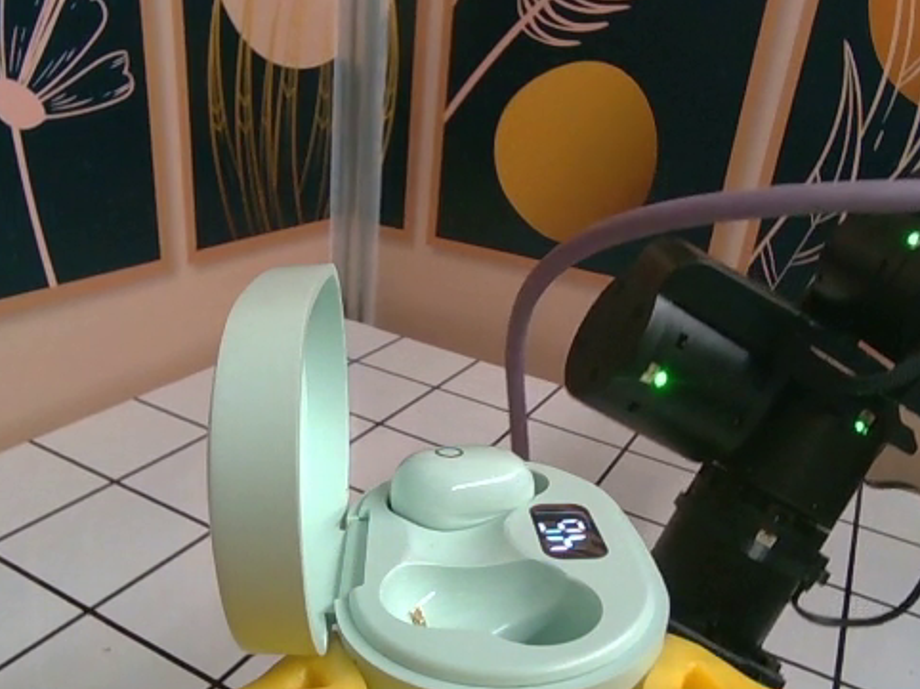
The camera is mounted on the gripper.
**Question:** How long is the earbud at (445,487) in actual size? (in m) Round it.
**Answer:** 0.02

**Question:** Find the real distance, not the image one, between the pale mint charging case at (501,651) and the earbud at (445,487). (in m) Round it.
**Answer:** 0.03

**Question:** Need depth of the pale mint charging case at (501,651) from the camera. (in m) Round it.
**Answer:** 0.08

